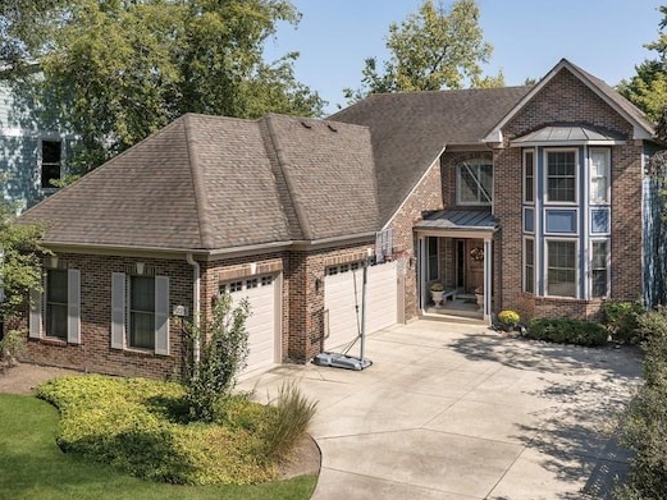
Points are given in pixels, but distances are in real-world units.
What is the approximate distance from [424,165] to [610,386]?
10.9 meters

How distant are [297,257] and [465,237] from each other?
7430 millimetres

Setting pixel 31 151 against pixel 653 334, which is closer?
pixel 653 334

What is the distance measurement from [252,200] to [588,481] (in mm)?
10224

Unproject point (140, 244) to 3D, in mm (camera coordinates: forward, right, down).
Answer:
(14734, -4187, -110)

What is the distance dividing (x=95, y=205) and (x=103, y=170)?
4.76 feet

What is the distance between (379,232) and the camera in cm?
2042

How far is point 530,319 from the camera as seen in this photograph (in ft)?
68.1

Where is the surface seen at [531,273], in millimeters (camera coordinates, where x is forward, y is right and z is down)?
(21296, 6377, 740)

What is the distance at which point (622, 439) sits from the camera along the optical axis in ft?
22.0

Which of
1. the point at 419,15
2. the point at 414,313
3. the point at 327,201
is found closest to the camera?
the point at 327,201

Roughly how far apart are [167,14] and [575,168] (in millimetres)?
14709

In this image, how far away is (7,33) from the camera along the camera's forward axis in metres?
16.7

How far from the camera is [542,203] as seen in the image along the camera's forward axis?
2065 cm

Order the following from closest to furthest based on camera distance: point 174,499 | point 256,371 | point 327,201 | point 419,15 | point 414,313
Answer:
point 174,499 → point 256,371 → point 327,201 → point 414,313 → point 419,15

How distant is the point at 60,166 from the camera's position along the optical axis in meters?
24.3

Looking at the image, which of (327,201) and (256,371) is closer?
(256,371)

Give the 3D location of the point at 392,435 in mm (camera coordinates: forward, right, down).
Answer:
(11617, 1027, 3234)

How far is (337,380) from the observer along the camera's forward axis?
15.3 meters

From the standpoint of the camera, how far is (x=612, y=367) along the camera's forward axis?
16.5 meters

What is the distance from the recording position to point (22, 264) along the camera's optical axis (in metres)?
16.2

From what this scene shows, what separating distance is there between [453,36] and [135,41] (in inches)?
1052

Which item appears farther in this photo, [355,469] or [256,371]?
[256,371]
